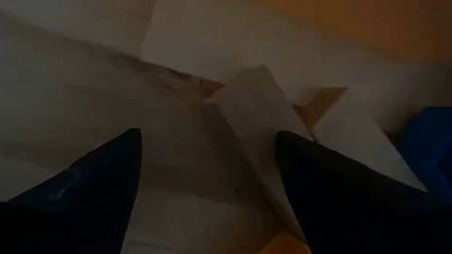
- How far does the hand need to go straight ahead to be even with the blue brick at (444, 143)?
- The approach-axis offset between the TCP and the blue brick at (444, 143) is 0.010 m.
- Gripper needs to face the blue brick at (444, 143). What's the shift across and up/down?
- Lining the jaws up with the blue brick at (444, 143) requires a translation of 0.095 m right and 0.008 m down.
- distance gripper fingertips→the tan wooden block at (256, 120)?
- The distance separating the tan wooden block at (256, 120) from the fingertips is 0.017 m.
